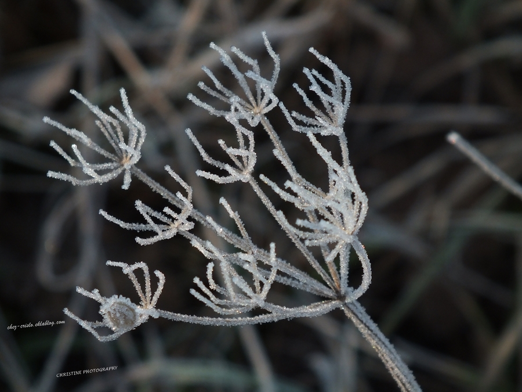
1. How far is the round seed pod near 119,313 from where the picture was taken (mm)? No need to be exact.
110
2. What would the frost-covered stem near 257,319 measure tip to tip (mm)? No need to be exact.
25
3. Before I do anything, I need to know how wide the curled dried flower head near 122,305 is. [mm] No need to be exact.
13
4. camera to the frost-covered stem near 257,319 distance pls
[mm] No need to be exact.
109
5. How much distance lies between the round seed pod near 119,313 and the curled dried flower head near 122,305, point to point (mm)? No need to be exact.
1
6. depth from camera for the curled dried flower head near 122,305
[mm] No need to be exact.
110
